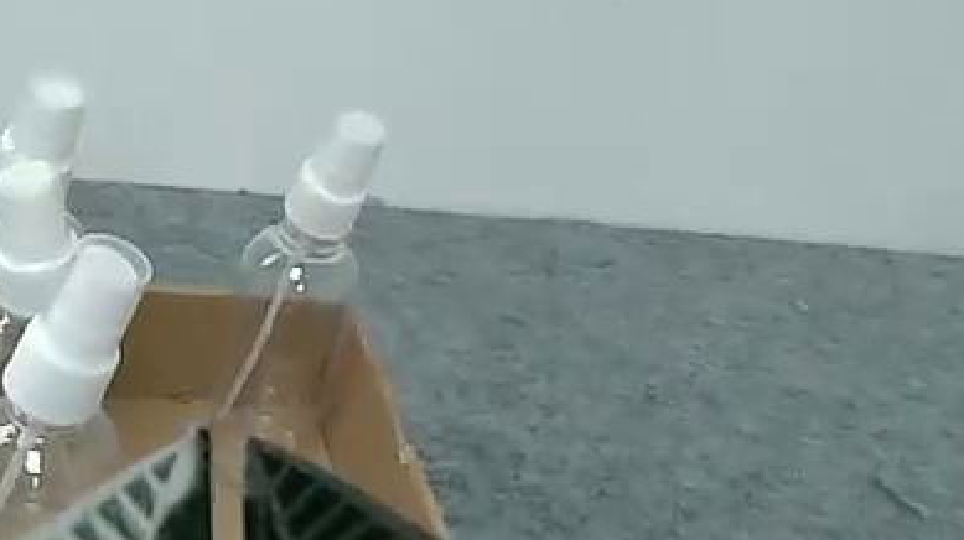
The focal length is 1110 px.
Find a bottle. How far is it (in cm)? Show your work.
Location: (296, 283)
Edge pixels: (233, 285), (348, 308)
Apparent size = sqrt((348 - 233)^2 + (308 - 285)^2) = 117 px
Physical size: about 4.8 cm
Distance from the camera = focal length * physical size / apparent size = 1110 * 4.8 / 117 = 45.5 cm
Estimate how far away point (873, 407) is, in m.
0.570
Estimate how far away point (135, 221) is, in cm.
58.6
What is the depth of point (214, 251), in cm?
57.3
